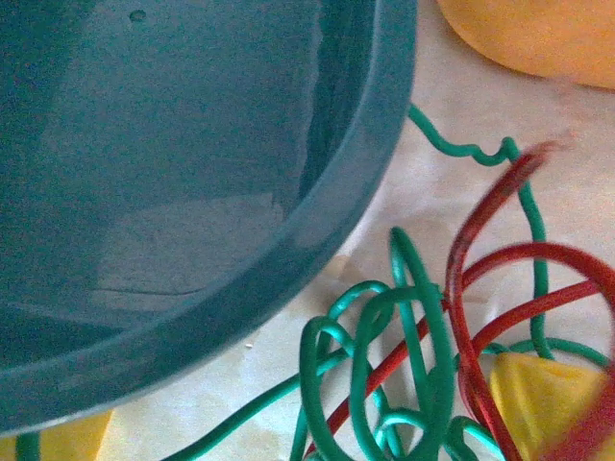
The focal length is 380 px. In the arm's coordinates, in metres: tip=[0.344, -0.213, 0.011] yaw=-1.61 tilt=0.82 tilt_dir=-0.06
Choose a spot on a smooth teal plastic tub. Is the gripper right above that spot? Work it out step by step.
Smooth teal plastic tub: pixel (197, 148)
Where the gripper would land: (304, 371)
Gap right in the picture: about -0.031 m
Gap up in the picture: about 0.061 m
Picture right, in the arm's axes = (cos(yaw), sin(yaw)) = (cos(-1.61), sin(-1.61)) = (-0.039, -0.999)
Picture up, in the arm's axes = (-sin(yaw), cos(yaw)) = (0.999, -0.039)
Move = gap right * picture right + gap up * picture up = -0.031 * (-0.039, -0.999) + 0.061 * (0.999, -0.039) = (0.062, 0.029) m
Goal = tip + move = (0.344, -0.213) + (0.062, 0.029) = (0.406, -0.184) m
Distance to move = sqrt(0.062^2 + 0.029^2) = 0.068 m
Lined up (within 0.02 m)? 0.068 >= 0.02, so no
